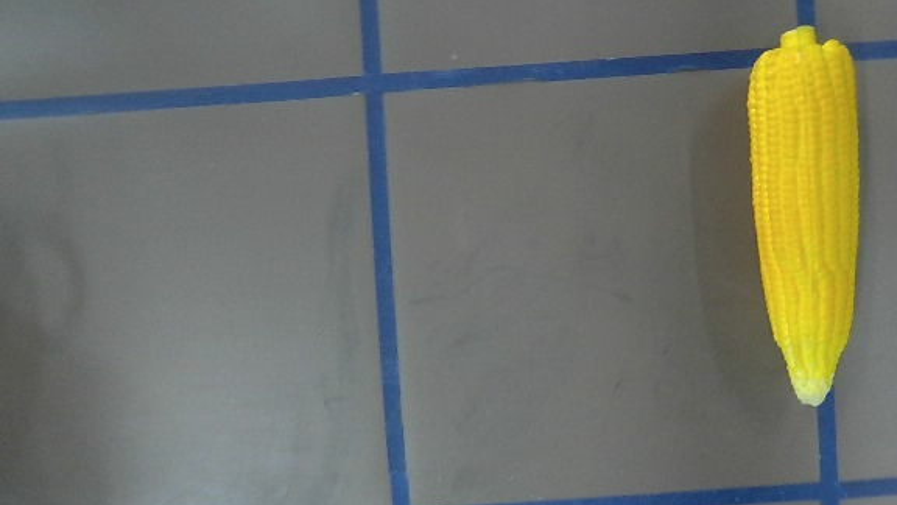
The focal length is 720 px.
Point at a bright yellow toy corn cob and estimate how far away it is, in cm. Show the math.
Location: (801, 97)
Endpoints: (799, 27), (814, 404)
Apparent size = √((814 - 799)² + (404 - 27)²) = 377 px
Real size ≈ 18.9 cm
Depth = focal length · real size / apparent size = 720 · 18.9 / 377 = 36.1 cm
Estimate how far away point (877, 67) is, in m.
0.390
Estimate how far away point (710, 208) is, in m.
0.393
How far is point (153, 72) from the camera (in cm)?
39.0
